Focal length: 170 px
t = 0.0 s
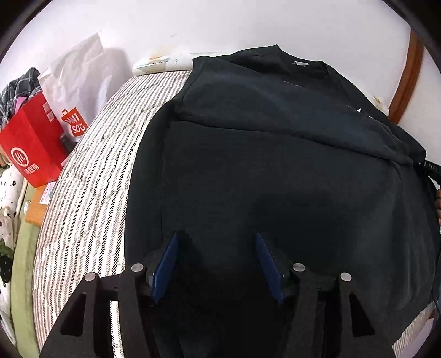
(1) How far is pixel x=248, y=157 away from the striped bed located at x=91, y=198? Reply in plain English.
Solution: About 6.7 inches apart.
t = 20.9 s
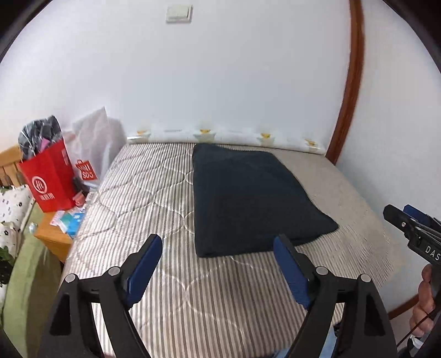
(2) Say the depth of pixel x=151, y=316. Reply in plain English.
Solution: It's 7.2 inches away.
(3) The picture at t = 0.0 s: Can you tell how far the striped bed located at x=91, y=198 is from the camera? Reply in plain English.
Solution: Close to 5.5 inches.
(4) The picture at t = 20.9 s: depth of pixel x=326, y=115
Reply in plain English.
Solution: Maybe 25.4 inches.
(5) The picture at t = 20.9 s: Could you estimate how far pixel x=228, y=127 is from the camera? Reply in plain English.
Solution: About 25.1 inches.
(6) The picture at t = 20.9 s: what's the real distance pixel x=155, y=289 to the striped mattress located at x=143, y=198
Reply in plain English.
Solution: About 8.6 inches apart.
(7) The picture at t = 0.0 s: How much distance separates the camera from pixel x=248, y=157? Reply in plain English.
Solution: Roughly 6.5 inches.
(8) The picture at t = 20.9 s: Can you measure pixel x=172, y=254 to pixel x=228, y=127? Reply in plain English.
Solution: Somewhere around 20.8 inches.
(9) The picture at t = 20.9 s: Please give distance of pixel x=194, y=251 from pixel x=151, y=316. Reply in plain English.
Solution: It comes to 5.5 inches.
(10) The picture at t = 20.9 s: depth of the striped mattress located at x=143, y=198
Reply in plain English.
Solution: 14.7 inches or so.
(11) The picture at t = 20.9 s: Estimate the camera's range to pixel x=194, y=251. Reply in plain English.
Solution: Estimated at 11.2 inches.
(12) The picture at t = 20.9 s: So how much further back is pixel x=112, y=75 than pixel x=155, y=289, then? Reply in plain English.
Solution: Around 8.1 inches deeper.
